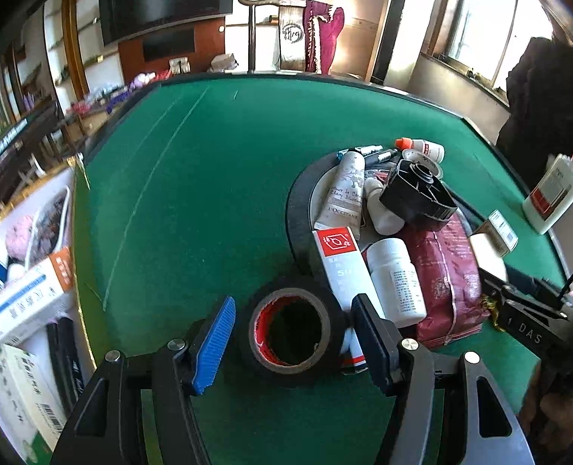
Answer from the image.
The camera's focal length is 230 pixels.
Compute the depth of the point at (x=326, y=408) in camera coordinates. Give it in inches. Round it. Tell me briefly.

Roughly 4 inches.

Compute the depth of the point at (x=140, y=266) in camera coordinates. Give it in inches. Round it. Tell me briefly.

Roughly 6 inches.

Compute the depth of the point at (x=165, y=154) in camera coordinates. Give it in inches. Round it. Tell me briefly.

Roughly 9 inches.

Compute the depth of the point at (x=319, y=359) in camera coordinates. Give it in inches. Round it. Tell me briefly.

Roughly 4 inches.

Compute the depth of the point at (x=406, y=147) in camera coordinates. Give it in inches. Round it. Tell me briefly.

Roughly 10 inches.

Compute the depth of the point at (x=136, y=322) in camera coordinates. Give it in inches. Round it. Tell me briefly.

Roughly 5 inches.

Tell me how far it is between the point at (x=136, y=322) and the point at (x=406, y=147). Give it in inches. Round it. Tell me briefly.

The distance is about 14 inches.

